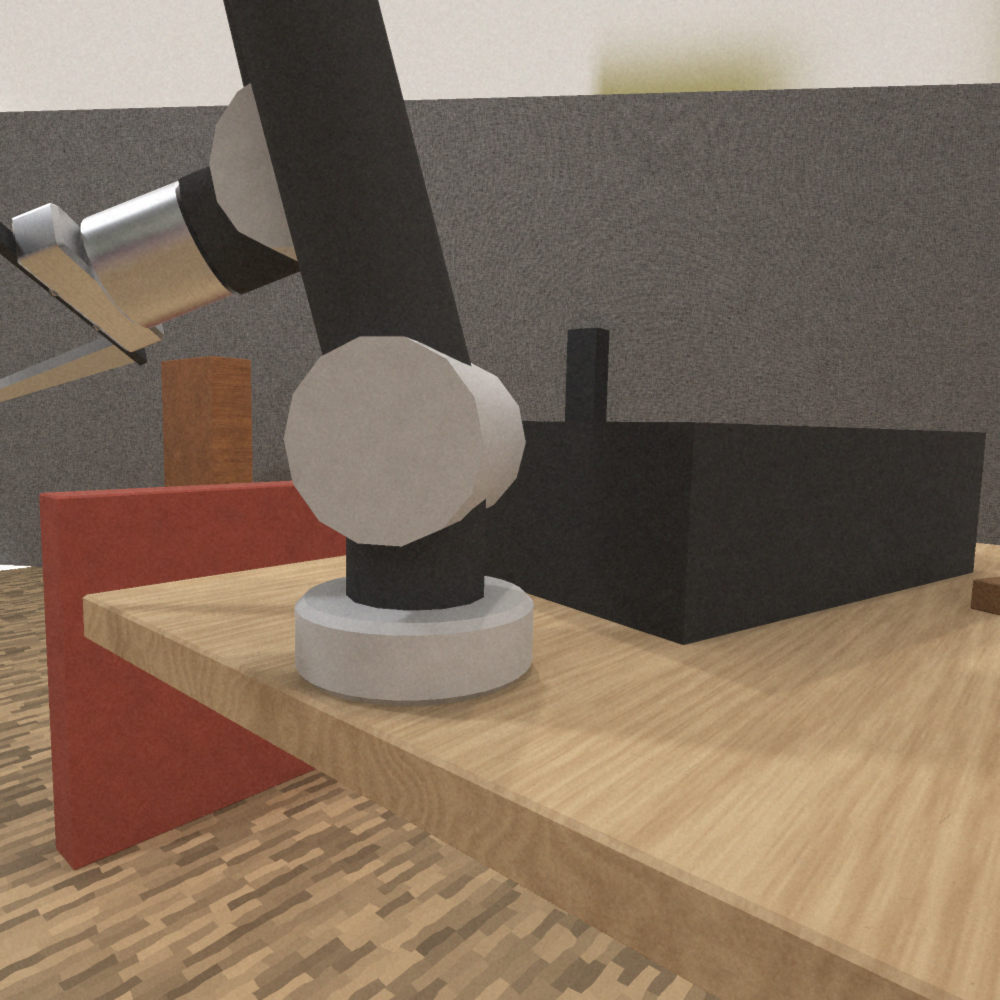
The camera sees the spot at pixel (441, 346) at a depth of 11.8 inches.
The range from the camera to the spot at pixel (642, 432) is 15.4 inches.
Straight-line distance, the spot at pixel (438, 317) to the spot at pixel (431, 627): 5.2 inches.
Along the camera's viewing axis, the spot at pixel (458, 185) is 138.8 inches out.
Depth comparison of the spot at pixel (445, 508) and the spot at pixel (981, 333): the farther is the spot at pixel (981, 333).
